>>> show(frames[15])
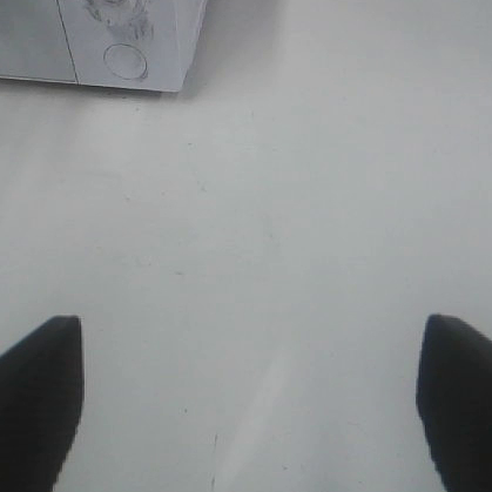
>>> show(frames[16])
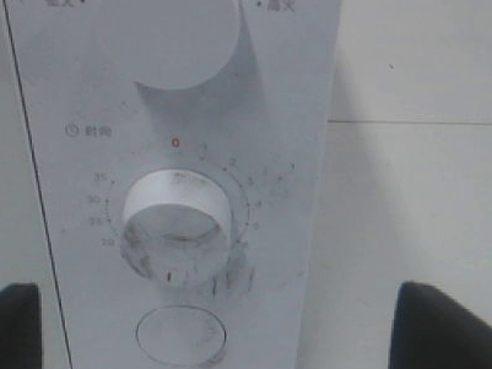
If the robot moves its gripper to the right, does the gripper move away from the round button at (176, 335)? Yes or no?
Yes
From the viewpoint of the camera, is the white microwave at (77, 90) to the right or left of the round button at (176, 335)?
left
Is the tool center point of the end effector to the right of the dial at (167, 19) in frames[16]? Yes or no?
Yes
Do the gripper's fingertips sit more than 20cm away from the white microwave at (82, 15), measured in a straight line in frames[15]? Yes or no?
Yes
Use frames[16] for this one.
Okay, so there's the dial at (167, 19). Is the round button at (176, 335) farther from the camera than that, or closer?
farther
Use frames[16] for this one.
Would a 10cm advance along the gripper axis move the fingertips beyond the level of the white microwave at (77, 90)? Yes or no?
Yes
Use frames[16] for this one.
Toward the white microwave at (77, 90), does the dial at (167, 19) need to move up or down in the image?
down
